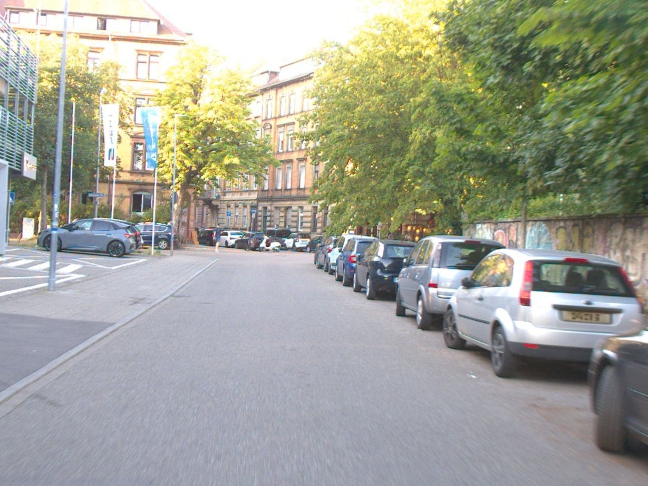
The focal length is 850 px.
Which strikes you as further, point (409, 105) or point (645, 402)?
point (409, 105)

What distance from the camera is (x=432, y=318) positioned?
580 inches

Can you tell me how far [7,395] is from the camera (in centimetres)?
759

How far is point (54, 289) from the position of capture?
60.9 feet

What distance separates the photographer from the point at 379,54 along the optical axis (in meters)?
31.7

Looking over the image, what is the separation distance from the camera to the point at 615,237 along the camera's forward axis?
1886 centimetres

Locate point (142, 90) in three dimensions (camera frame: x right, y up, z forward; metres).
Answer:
(-14.55, 11.66, 67.51)

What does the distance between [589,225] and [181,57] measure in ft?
143

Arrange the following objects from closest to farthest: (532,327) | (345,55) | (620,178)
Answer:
(532,327) < (620,178) < (345,55)

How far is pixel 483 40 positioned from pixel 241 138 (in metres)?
42.6

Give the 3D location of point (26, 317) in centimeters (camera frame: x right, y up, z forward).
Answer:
(-477, -114, 1345)

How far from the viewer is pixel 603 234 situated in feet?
63.9

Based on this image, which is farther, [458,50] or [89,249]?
[89,249]

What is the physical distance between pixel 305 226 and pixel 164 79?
756 inches

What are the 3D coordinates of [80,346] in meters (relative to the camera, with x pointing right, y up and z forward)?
(-3.13, -1.27, 10.83)

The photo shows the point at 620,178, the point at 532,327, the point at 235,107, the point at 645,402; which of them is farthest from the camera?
the point at 235,107

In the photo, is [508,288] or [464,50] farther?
[464,50]

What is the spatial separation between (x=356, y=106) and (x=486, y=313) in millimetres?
23727

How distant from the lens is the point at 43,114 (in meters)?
40.9

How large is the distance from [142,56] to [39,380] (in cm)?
6247

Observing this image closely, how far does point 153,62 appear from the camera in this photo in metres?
67.8

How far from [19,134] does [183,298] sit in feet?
76.5

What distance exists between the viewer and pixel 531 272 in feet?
32.4
